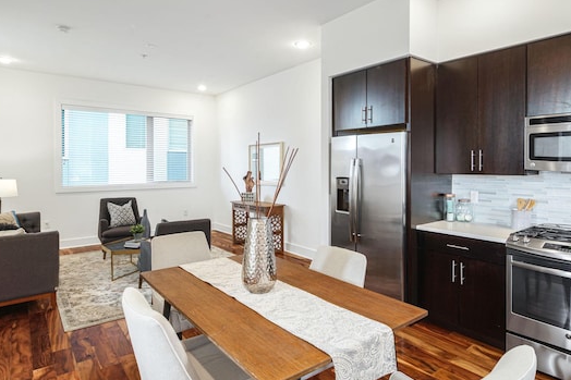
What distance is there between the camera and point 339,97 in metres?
3.68

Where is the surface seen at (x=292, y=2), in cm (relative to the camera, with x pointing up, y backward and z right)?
(178, -335, 7)

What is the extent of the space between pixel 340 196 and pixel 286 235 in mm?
2407

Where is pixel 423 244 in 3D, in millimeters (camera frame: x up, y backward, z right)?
(-476, -3101, 1214)

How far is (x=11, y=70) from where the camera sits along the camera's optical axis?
5848mm

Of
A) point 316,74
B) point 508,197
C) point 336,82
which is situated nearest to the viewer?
point 508,197

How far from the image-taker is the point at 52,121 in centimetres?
619

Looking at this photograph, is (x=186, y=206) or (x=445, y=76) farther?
(x=186, y=206)

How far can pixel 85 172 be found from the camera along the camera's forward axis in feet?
21.5

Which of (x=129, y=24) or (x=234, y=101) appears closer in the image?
(x=129, y=24)

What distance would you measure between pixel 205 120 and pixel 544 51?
6428 millimetres

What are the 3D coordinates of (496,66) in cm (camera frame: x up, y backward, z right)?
(100, -279, 172)

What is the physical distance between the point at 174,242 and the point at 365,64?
2.31 m

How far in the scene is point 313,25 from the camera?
12.8 ft

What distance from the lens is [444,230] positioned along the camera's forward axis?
2.93 metres

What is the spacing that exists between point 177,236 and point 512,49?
2.94 m

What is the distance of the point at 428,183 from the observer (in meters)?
3.20

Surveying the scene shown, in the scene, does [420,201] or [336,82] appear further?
[336,82]

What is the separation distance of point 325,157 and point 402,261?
54.5 inches

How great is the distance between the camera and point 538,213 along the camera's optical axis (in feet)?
9.30

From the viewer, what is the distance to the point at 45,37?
443 centimetres

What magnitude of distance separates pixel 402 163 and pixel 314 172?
2293 millimetres

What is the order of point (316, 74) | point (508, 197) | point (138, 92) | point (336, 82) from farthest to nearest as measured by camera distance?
point (138, 92), point (316, 74), point (336, 82), point (508, 197)
